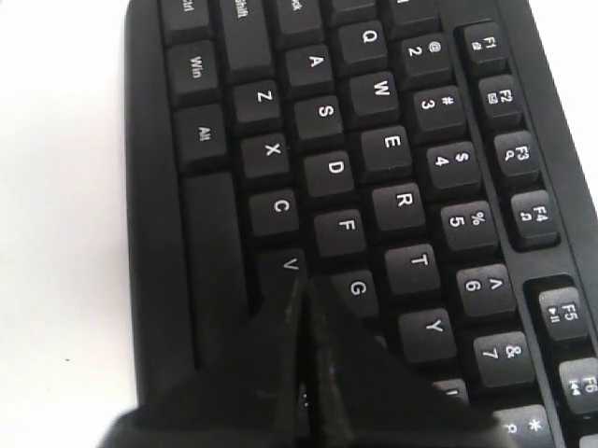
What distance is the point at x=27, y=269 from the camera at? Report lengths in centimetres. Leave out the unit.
16.6
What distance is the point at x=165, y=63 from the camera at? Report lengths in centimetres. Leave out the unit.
16.5
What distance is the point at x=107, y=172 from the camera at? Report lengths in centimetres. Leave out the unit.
17.2
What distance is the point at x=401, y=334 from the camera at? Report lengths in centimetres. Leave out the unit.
13.3
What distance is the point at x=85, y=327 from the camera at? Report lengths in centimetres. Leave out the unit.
16.0
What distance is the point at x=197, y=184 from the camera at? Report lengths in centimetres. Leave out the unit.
14.9
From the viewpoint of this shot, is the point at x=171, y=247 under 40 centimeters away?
yep
